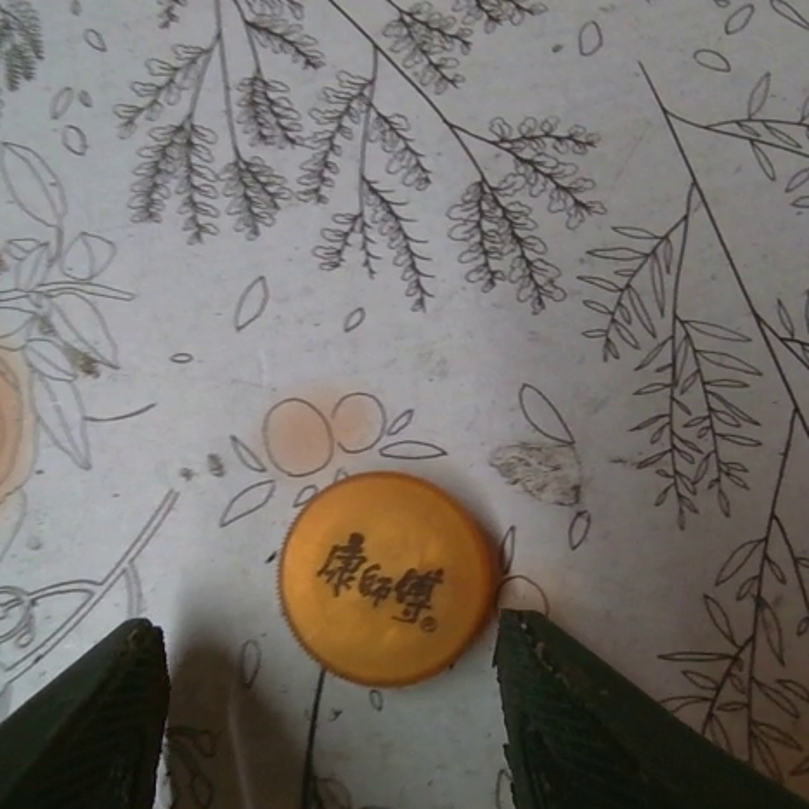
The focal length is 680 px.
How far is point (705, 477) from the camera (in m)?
0.10
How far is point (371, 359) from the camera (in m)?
0.11
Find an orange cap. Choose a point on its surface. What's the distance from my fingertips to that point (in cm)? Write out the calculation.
Where the fingertips would meet: pixel (332, 648), depth ≈ 9.6 cm
Orange cap: pixel (387, 562), depth ≈ 9.2 cm
Ahead = object depth - fingertip depth = 9.2 - 9.6 = -0.4 cm
Right of the fingertips ≈ 0.7 cm
Down from the fingertips ≈ -1.3 cm
Distance = √(ahead² + right² + down²) = √((-0.4)² + 0.7² + (-1.3)²) = 1.5 cm
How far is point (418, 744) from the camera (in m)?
0.10
